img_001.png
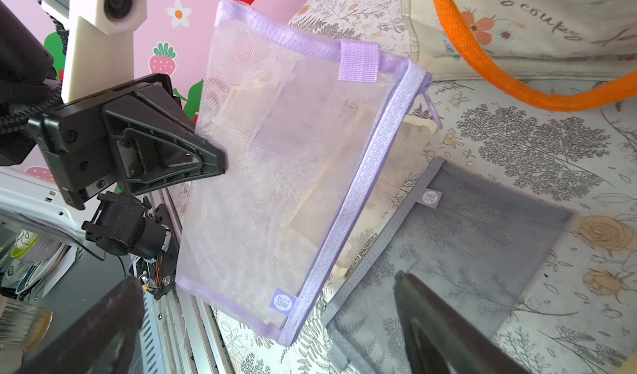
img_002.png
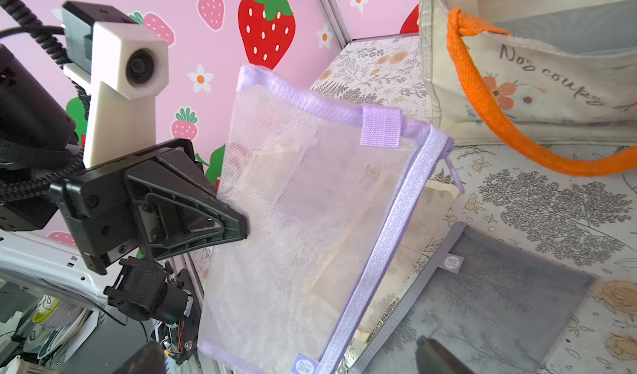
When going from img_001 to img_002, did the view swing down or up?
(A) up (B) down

(A) up

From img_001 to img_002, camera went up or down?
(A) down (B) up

(B) up

